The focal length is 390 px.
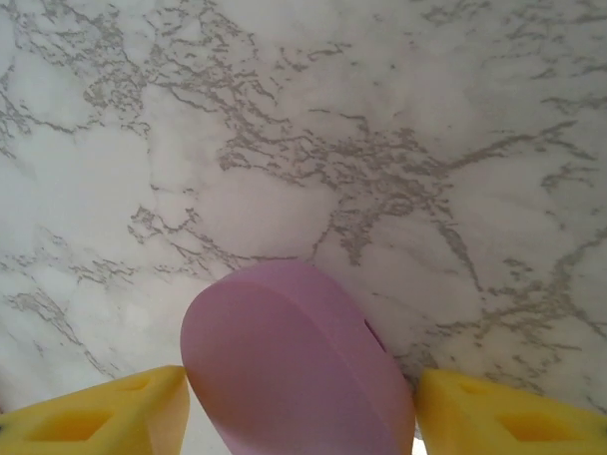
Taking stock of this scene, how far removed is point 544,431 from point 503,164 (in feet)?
0.162

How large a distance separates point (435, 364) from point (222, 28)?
0.095m

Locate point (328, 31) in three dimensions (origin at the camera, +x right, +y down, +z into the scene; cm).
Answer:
(0.5, -4.2, 8.4)

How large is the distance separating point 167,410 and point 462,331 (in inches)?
2.56

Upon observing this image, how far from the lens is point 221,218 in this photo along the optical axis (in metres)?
0.106

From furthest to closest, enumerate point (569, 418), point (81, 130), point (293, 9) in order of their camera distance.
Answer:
point (81, 130) > point (293, 9) > point (569, 418)

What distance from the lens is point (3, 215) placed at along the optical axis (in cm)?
14.9

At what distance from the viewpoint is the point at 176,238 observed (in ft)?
0.375

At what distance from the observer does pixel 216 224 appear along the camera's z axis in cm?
10.7

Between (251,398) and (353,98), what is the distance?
0.068 metres

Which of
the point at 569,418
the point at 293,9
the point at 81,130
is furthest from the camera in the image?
the point at 81,130

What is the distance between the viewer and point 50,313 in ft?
0.488

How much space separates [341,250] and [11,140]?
0.128 m

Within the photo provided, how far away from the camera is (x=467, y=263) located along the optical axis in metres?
0.082

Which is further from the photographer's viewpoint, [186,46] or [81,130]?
[81,130]

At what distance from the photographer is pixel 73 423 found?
7.0 cm

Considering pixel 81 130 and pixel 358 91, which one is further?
pixel 81 130

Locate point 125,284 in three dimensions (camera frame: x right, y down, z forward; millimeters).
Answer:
(-59, 19, 127)

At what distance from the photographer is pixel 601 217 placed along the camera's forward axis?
70 mm

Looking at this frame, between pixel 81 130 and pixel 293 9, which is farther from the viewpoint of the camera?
pixel 81 130

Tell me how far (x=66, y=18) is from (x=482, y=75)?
0.118 metres

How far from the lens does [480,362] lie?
8.4 centimetres

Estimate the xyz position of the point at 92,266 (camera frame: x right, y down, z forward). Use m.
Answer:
(-0.072, 0.014, 0.133)
